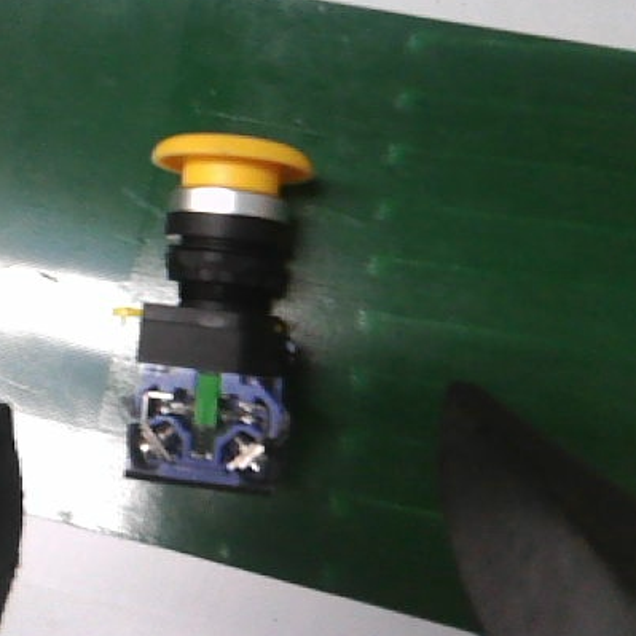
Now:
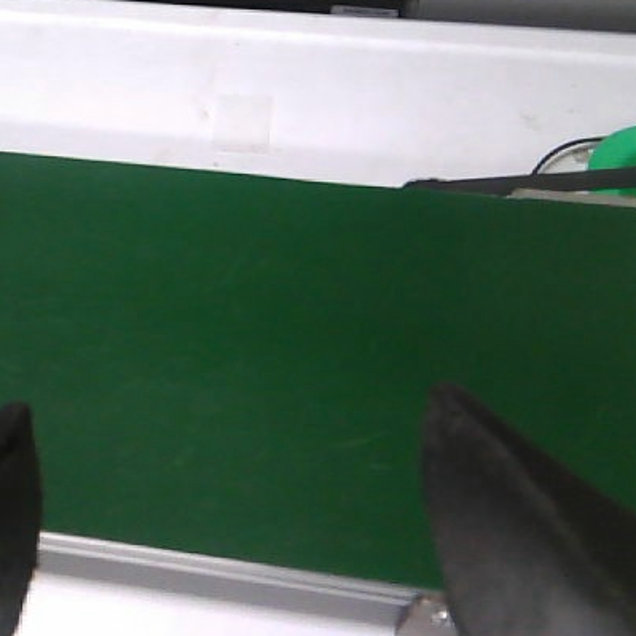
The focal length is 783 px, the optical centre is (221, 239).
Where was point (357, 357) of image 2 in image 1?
out of view
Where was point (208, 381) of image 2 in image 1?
[424, 355]
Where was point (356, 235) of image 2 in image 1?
out of view
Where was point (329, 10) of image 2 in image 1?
out of view
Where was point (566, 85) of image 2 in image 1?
out of view
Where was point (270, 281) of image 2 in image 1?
[520, 207]
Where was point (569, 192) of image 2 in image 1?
out of view
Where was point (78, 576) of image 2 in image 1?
hidden
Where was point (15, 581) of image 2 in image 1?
on the gripper
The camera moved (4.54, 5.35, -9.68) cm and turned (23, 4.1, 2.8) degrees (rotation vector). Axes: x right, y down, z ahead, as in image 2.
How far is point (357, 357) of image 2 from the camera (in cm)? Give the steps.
Same point in image 1: out of view, so can't triangulate
Estimated depth: about 27.4 cm
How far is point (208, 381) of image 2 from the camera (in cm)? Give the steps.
Same point in image 1: (424, 355)
Lens distortion: small
Without the rotation = (424, 355) rotated by (-23, -4.1, -2.8) degrees = (405, 701)
Parallax in y = 701 - 381 = 320 px
Pixels from centre = 701 - 239 = 462 px
Depth = (focal length * move down - pixels from centre * move ahead) / parallax = (783 * 5.35 - 462 * (-9.68)) / 320 = (4189.05 - (-4472.16)) / 320 = 8661.21 / 320 = 27.1 cm
